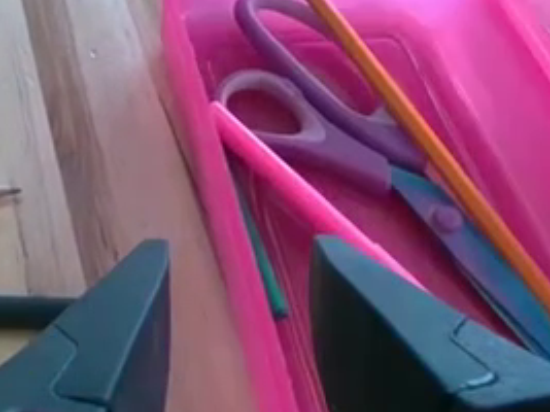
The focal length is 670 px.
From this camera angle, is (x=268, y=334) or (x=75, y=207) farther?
(x=75, y=207)

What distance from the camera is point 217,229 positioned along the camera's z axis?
211 millimetres

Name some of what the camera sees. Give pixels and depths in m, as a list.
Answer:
- orange pencil (454,169): 0.253 m
- pink pen (303,198): 0.230 m

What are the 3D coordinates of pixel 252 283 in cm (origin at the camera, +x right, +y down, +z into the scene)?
(-0.7, 2.1, 18.4)

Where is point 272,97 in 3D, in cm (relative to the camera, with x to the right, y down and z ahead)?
(-0.2, -4.3, 26.2)

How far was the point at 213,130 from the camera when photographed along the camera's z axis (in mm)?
206

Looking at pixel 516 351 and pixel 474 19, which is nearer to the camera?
pixel 516 351

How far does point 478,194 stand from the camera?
0.252 m

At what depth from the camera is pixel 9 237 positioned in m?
0.209

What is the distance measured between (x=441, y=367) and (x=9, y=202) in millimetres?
182

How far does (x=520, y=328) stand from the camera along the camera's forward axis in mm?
238

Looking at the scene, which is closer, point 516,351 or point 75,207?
point 516,351

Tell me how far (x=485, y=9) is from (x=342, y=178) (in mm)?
101

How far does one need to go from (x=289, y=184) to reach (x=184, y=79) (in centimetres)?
5.1

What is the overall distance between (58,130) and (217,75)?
0.222ft

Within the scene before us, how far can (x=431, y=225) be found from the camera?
24.7 centimetres

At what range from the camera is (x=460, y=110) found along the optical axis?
0.947ft

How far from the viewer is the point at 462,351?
7.1 cm
